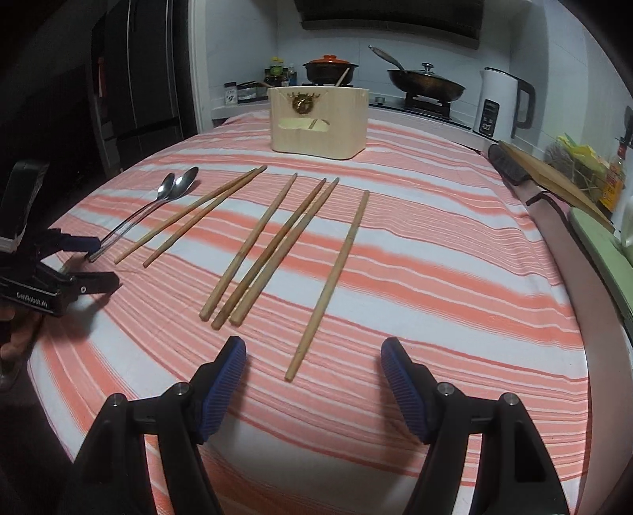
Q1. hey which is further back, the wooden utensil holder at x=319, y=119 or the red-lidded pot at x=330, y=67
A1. the red-lidded pot

